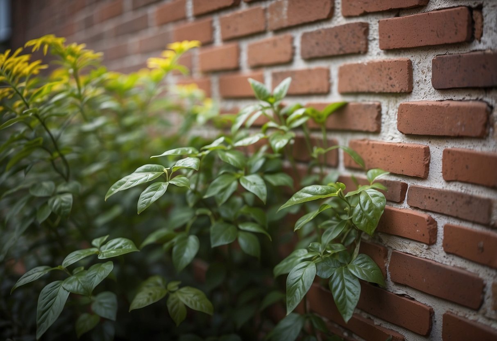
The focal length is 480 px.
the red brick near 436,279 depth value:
82.0 centimeters
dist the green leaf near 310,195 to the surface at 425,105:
25.2 centimeters
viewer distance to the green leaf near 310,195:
82.9 centimeters
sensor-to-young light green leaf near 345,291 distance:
79.3 centimeters
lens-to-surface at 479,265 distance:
77.5 centimeters
